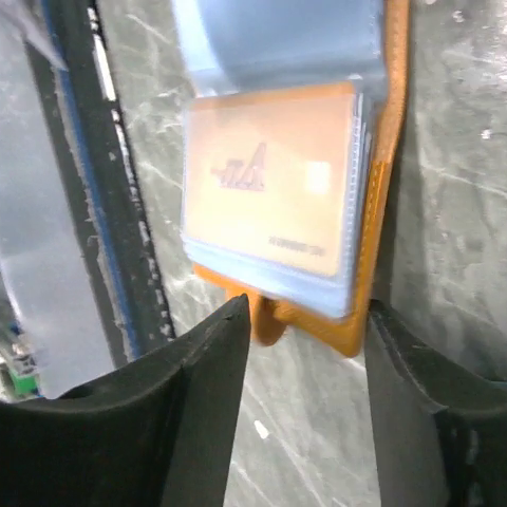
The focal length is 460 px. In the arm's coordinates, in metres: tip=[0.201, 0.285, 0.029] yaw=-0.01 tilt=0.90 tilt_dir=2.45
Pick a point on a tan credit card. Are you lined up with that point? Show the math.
Tan credit card: at (268, 137)
Going straight down, the gripper lands at: (304, 308)
Error right in the picture ≈ -0.020 m
Error up in the picture ≈ 0.053 m
Picture right, in the arm's axes = (cos(yaw), sin(yaw)) = (cos(-0.01), sin(-0.01)) = (1.000, -0.010)
Picture up, in the arm's axes = (-sin(yaw), cos(yaw)) = (0.010, 1.000)
Move = error right × picture right + error up × picture up = -0.020 × (1.000, -0.010) + 0.053 × (0.010, 1.000) = (-0.019, 0.053) m
Goal = tip + move = (0.201, 0.285) + (-0.019, 0.053) = (0.182, 0.338) m
Distance to move = √((-0.019)² + 0.053²) = 0.056 m
Lined up (within 0.02 m)? 0.056 ≥ 0.02, so no
